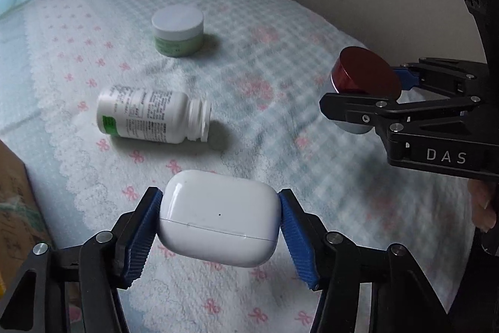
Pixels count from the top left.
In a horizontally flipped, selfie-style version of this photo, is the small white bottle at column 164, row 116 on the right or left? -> right
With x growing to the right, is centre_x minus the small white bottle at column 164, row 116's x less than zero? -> no
